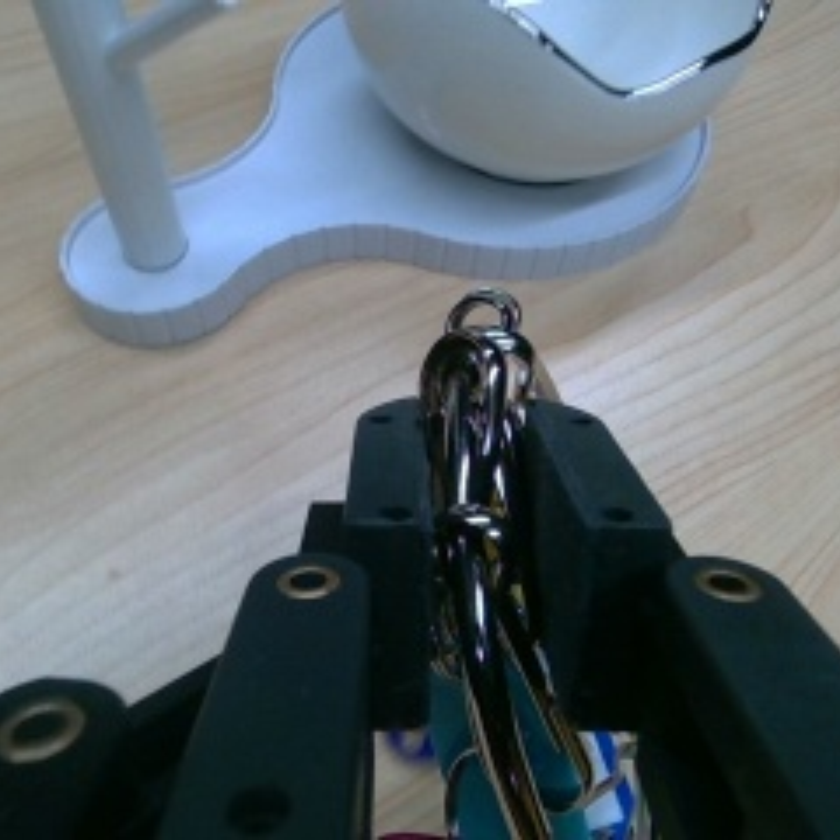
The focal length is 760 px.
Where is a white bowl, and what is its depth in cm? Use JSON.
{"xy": [551, 89], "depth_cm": 20.5}
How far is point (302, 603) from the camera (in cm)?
6.7
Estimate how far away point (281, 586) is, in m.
0.070
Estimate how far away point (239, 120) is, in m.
0.299
